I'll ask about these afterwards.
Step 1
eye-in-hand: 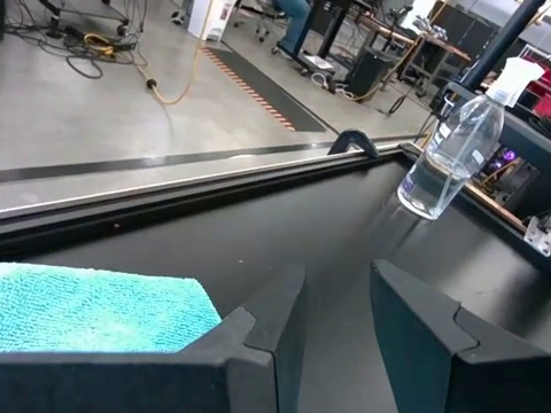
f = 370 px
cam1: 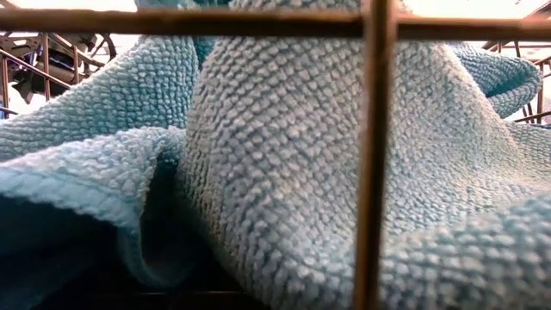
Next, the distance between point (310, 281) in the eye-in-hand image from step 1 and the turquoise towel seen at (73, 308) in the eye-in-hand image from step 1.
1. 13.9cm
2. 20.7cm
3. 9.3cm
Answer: 2
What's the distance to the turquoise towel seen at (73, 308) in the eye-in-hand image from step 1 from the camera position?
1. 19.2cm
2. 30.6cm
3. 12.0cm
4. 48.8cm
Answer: 1
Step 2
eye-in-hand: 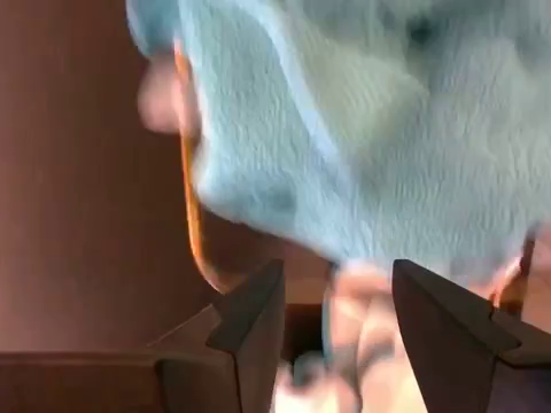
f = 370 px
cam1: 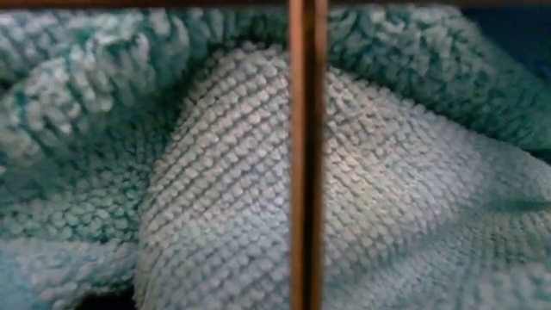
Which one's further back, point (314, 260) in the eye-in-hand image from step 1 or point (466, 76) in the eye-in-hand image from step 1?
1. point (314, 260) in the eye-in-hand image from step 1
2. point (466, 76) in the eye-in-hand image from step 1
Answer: 2
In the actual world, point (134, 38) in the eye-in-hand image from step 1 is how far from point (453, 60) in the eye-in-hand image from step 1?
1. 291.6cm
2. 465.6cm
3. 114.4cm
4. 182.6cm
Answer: 2
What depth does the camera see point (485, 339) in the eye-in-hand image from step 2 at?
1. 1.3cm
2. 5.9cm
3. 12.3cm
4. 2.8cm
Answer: 2
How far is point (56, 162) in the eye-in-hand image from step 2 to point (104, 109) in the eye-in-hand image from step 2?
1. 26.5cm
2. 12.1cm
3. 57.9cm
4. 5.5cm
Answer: 4
